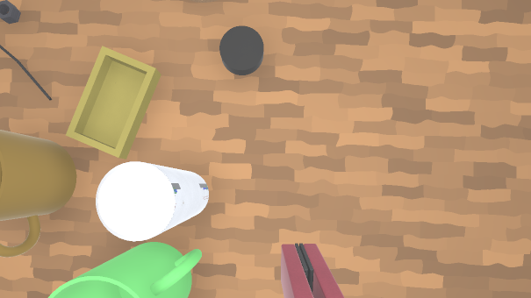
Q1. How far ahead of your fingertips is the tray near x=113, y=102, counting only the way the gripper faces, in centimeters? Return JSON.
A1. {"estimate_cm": 20.3}

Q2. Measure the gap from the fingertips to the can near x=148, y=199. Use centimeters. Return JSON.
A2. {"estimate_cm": 10.2}

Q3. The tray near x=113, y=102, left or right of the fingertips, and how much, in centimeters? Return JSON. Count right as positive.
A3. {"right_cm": -17.9}

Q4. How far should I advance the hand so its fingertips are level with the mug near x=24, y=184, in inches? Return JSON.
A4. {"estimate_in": 4.6}

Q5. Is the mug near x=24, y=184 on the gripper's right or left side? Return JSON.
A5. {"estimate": "left"}

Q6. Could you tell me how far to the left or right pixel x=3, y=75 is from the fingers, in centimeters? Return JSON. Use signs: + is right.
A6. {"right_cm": -31.2}

